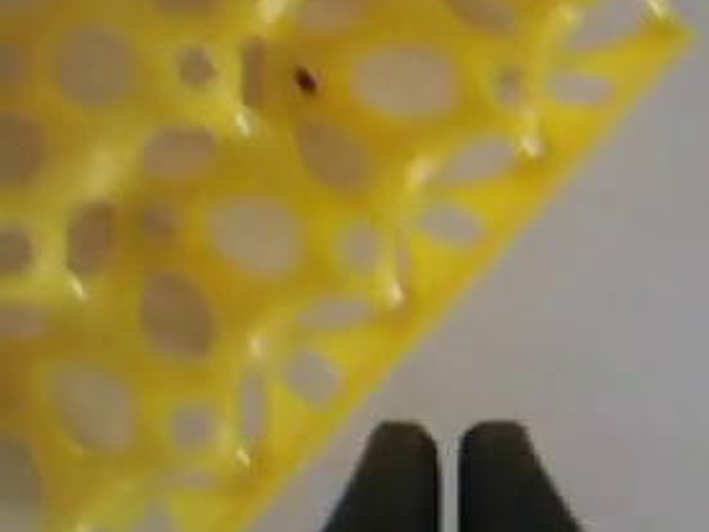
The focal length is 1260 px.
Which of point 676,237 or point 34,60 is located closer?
point 34,60

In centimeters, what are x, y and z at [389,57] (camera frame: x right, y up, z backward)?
(0.8, 4.7, -28.6)

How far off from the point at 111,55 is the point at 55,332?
0.060 m

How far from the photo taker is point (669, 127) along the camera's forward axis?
331mm

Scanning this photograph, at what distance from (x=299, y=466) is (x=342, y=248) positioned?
4.9cm

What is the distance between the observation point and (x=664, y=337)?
1.096ft

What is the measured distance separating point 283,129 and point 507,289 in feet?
0.244

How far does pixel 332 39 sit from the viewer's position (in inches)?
11.24

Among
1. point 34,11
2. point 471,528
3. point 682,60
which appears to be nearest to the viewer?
point 471,528

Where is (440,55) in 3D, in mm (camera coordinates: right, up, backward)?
(19, 48, -283)

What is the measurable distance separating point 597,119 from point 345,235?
67 millimetres

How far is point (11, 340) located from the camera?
27.5 centimetres

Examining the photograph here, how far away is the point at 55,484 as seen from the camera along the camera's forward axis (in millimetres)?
276

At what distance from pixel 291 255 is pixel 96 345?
4.6cm

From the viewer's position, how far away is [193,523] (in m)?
0.284

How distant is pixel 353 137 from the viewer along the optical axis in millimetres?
287

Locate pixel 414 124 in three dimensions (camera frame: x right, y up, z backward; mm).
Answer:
(14, 32, -285)

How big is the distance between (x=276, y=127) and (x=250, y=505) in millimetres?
83

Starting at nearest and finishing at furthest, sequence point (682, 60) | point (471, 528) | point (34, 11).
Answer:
point (471, 528) → point (34, 11) → point (682, 60)

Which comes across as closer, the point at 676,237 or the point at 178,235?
the point at 178,235

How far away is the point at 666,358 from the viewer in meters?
0.334

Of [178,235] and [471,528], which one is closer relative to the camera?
[471,528]

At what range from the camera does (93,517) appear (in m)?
0.276
